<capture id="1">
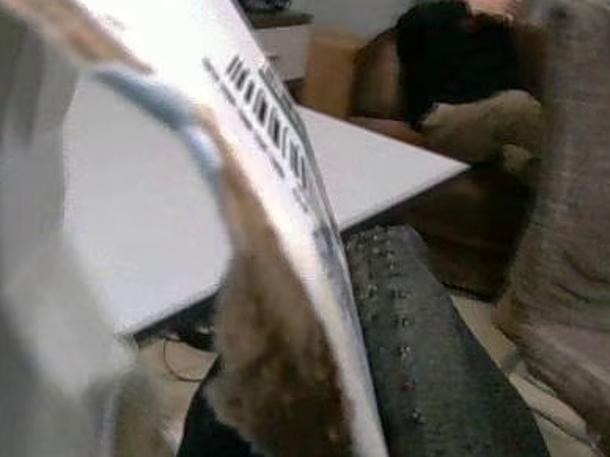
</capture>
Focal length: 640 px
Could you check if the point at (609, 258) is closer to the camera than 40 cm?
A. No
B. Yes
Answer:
A
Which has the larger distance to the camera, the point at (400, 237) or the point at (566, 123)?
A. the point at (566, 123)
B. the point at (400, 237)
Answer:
A
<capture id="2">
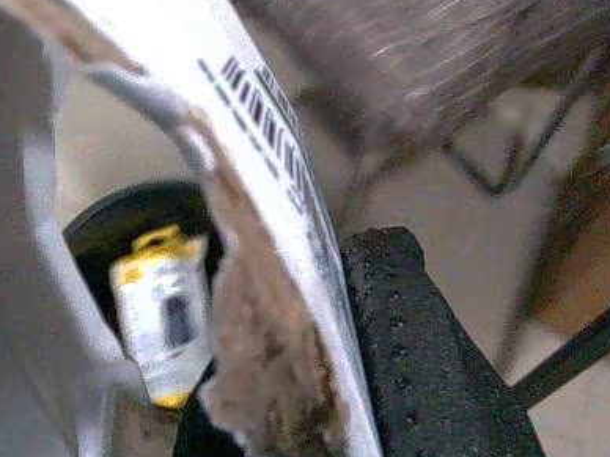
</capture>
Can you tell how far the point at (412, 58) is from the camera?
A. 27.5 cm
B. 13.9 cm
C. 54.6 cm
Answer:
C
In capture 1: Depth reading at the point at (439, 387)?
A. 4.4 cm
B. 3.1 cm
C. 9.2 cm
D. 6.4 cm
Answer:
D
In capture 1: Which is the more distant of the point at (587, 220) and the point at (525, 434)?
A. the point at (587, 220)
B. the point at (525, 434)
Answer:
A
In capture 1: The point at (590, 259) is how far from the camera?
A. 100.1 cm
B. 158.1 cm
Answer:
A
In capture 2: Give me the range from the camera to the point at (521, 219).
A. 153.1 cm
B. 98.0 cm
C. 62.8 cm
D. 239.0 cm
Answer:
B
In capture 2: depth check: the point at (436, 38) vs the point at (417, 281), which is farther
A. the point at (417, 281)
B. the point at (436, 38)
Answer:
B
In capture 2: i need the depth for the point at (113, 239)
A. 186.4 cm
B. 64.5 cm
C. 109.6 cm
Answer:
B
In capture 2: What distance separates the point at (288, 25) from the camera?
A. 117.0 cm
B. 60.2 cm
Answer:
B
